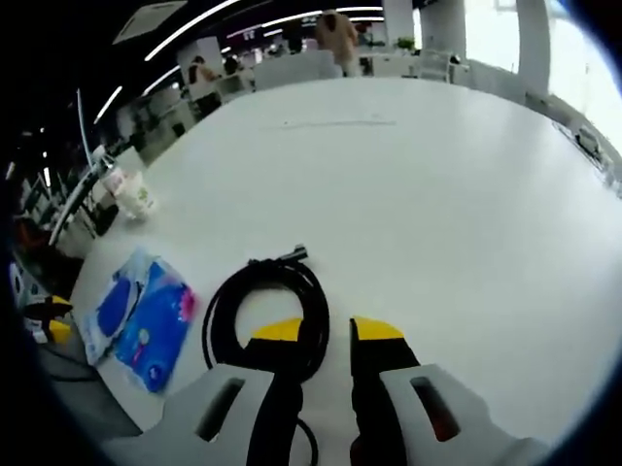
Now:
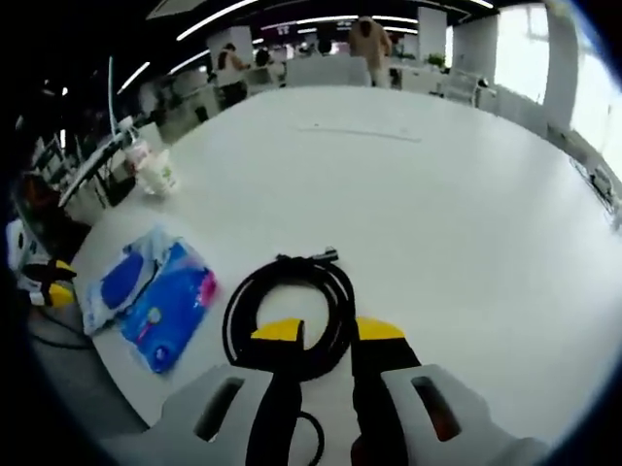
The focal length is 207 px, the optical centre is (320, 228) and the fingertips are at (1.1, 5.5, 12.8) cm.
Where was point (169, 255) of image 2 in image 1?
[149, 275]
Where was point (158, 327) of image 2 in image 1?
[149, 348]
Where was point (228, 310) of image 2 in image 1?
[207, 322]
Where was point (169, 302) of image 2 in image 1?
[155, 322]
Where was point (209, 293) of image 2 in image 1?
[189, 308]
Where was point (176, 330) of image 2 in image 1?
[164, 348]
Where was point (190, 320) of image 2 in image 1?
[175, 337]
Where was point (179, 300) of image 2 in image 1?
[163, 318]
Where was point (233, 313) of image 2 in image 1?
[212, 324]
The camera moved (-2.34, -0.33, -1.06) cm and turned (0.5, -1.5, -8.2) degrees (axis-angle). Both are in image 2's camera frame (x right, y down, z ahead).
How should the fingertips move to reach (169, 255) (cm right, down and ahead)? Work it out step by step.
In image 1: (149, 275)
Lens distortion: too large to triangulate
Depth ≈ 17.1 cm
Right of the camera ≈ -15.5 cm
Down from the camera ≈ 2.8 cm
Offset = (right, down, depth) - fingertips = (-15.5, 2.8, 17.1) - (1.1, 5.5, 12.8) = (-16.6, -2.7, 4.3) cm
Between the fingers? no
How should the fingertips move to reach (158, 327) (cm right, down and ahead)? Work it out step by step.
In image 1: (149, 348)
Lens distortion: too large to triangulate
Depth ≈ 13.7 cm
Right of the camera ≈ -15.7 cm
Down from the camera ≈ 9.7 cm
Offset = (right, down, depth) - fingertips = (-15.7, 9.7, 13.7) - (1.1, 5.5, 12.8) = (-16.8, 4.2, 0.9) cm
Between the fingers? no
